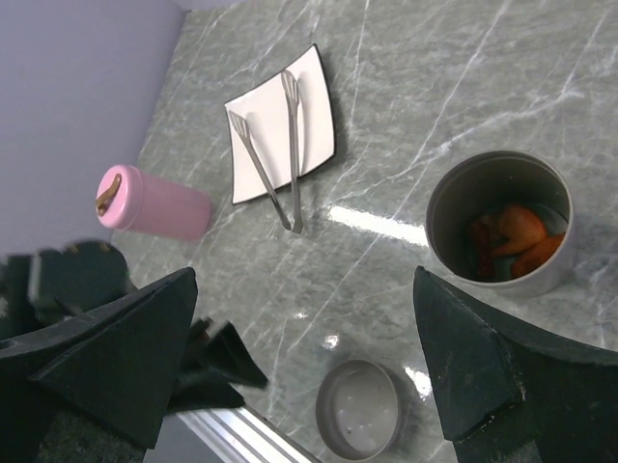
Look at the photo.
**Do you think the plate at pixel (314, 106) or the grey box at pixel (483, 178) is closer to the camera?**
The grey box sits closer.

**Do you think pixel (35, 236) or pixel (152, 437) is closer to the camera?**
Pixel (152, 437) sits closer.

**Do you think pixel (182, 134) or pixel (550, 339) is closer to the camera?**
Pixel (550, 339) sits closer.

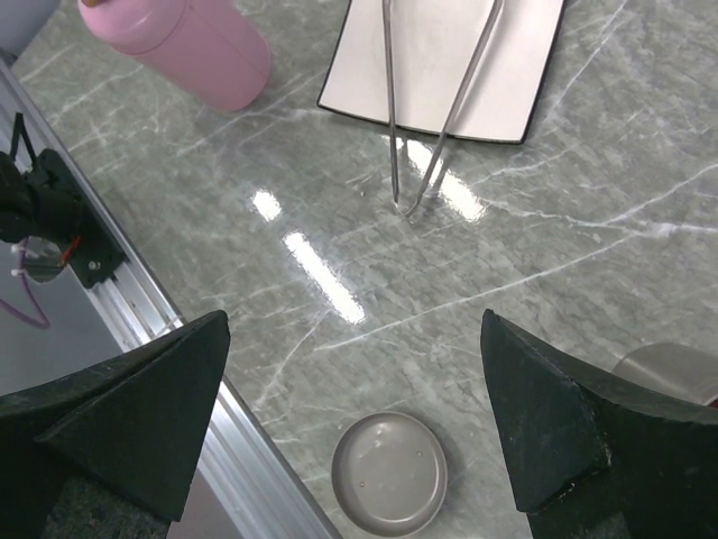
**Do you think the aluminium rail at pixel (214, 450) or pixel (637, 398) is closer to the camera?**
Pixel (637, 398) sits closer.

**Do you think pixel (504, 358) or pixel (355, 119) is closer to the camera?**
Pixel (504, 358) sits closer.

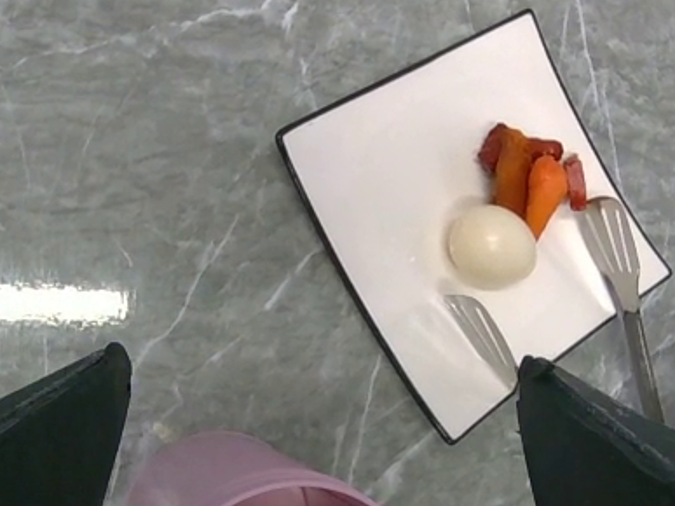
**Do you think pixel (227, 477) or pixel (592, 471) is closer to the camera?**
Pixel (592, 471) sits closer.

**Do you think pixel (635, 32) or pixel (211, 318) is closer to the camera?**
Pixel (211, 318) sits closer.

